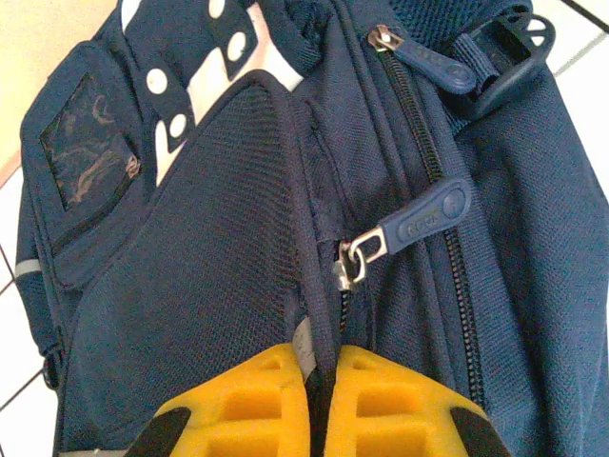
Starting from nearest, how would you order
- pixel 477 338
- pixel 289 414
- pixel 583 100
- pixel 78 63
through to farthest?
pixel 289 414 → pixel 477 338 → pixel 583 100 → pixel 78 63

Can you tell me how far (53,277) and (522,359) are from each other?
1.031 ft

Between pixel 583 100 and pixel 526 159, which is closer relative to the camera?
pixel 526 159

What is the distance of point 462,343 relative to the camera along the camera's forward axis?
0.10 meters

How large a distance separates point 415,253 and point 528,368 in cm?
4.5

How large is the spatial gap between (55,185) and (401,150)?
29.6 cm

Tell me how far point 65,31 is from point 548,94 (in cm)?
42.0

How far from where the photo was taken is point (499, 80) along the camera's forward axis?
122mm

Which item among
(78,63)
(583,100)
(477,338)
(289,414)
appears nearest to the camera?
(289,414)

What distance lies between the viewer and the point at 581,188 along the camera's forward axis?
11.6cm

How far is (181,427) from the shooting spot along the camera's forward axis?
5.9 centimetres

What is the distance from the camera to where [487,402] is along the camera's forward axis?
102 mm

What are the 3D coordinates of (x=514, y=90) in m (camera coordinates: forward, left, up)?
(0.124, -0.070, 0.046)

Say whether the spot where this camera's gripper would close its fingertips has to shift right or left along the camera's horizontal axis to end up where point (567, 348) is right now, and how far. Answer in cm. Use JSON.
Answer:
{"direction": "right", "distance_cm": 7.2}

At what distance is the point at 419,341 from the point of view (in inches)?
4.21

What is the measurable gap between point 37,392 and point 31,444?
4.7 cm

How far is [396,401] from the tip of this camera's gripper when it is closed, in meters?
0.03

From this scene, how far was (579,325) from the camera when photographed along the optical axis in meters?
0.10

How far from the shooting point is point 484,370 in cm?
10.3

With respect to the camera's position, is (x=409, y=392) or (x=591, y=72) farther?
(x=591, y=72)

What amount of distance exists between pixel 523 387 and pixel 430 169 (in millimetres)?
67

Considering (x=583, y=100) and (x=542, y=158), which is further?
(x=583, y=100)

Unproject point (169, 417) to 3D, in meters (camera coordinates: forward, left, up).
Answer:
(0.061, 0.022, -0.031)

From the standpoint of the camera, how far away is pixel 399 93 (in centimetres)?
12.1

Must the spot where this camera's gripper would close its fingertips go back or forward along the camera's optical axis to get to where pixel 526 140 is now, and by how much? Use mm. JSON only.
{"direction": "forward", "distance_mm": 25}

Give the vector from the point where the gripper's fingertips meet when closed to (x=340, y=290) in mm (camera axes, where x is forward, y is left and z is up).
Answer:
(8, -9, 18)

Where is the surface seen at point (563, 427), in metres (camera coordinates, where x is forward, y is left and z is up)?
(0.102, -0.071, -0.054)
